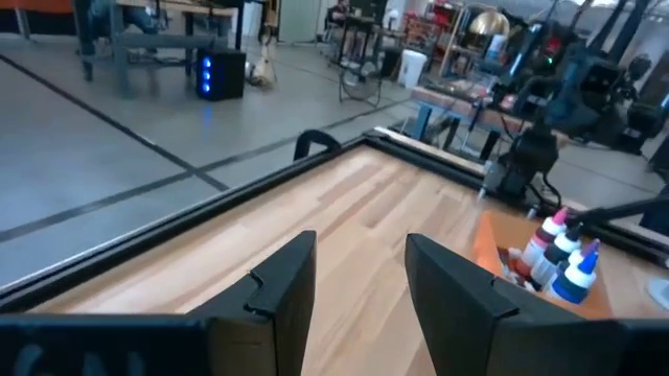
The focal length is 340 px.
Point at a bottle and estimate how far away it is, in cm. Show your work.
Location: (566, 244)
Edge pixels: (533, 280), (580, 227)
Size in pixels = sqrt((580 - 533)**2 + (280 - 227)**2) = 71 px
True size ~ 9.7 cm
Distance = focal length * true size / size in pixels = 340 * 9.7 / 71 = 46.5 cm
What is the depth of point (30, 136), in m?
2.266
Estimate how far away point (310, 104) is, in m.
4.092
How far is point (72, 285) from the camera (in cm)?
34.2
